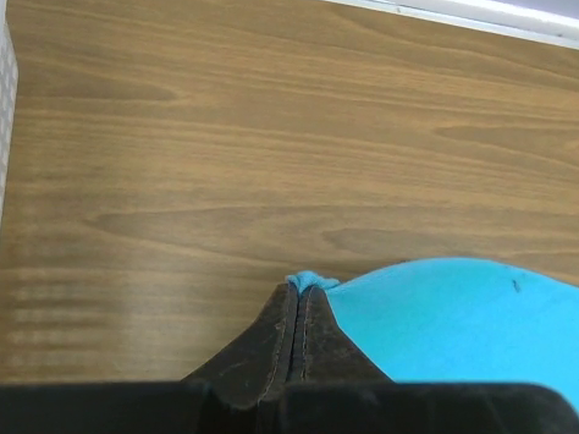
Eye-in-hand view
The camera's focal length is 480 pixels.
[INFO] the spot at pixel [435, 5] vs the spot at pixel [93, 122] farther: The spot at pixel [435, 5]
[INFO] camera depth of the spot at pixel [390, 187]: 269 millimeters
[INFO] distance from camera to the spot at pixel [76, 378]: 233 millimeters
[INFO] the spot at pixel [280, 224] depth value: 258 millimeters
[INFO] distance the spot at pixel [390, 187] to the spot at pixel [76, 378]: 190 millimeters
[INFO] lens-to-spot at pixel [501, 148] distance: 282 millimeters
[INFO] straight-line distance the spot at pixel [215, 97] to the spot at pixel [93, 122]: 64 millimeters
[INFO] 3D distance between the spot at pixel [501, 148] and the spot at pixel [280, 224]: 142 millimeters
